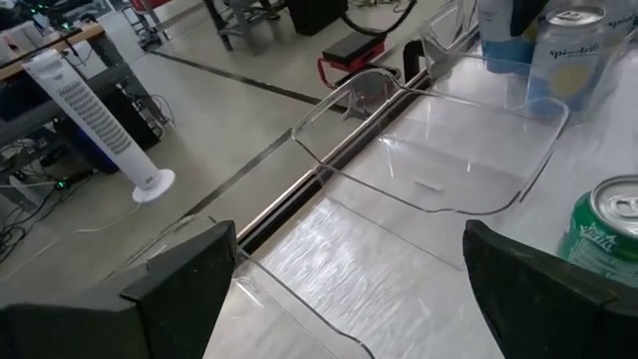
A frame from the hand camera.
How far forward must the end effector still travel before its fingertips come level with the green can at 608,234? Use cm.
7.9 centimeters

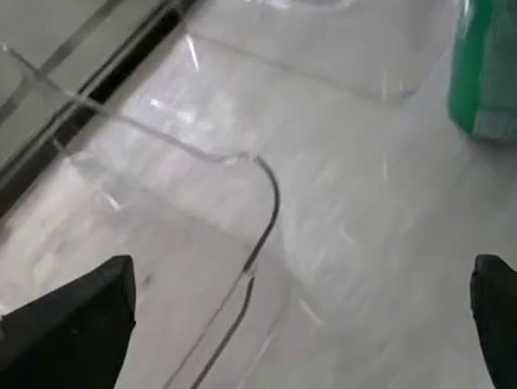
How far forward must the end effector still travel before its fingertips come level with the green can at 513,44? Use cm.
16.6 centimeters

